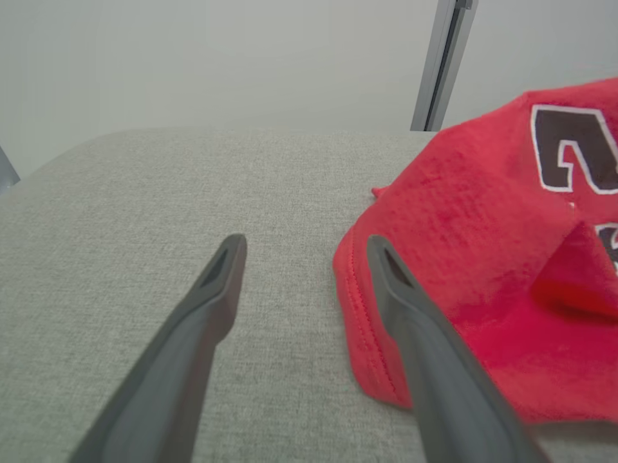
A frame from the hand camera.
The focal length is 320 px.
Which of point x=450, y=87 and point x=329, y=272 is the camera farther from?
Point x=450, y=87.
Please determine how far apart point x=450, y=87 and point x=8, y=85 are. (in centimeters)
93.2 centimeters.
Depth comparison between point x=218, y=18 and point x=8, y=85: which is farther?
Point x=8, y=85.
